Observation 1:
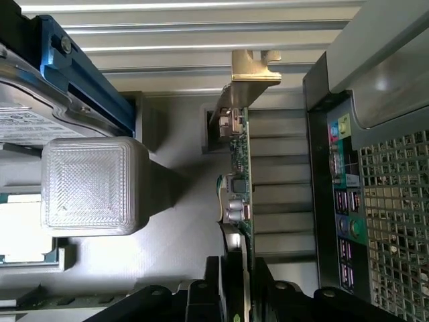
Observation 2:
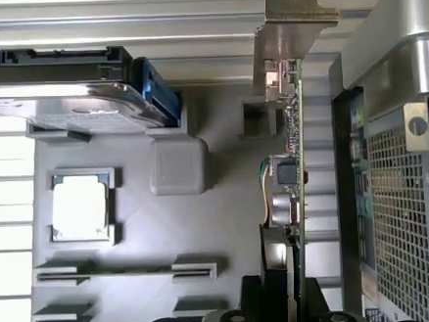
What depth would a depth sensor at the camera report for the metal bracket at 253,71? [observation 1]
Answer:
Roughly 4 inches from the viewpoint.
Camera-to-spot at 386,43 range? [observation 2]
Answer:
Somewhere near 8 inches.
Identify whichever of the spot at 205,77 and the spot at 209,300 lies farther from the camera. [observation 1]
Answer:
the spot at 205,77
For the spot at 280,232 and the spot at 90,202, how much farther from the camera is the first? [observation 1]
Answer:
6 inches.
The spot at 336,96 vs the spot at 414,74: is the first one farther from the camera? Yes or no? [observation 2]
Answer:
yes
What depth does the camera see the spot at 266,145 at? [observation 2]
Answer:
It's about 13 inches away.
